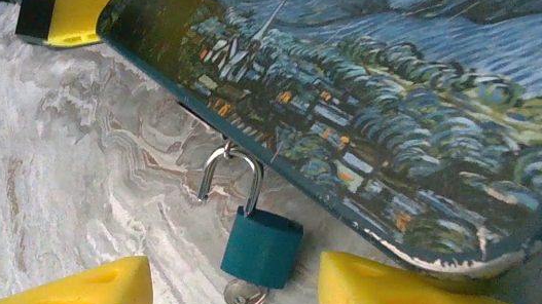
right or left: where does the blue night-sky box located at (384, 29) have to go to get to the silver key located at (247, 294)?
Left
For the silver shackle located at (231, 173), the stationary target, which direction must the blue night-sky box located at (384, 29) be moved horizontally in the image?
Left
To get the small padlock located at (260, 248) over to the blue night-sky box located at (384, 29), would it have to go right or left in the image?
Right
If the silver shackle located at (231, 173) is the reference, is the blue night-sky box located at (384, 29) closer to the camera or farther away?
Closer
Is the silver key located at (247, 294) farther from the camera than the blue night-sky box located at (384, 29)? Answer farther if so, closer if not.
Farther
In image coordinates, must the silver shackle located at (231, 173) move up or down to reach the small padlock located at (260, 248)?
Down
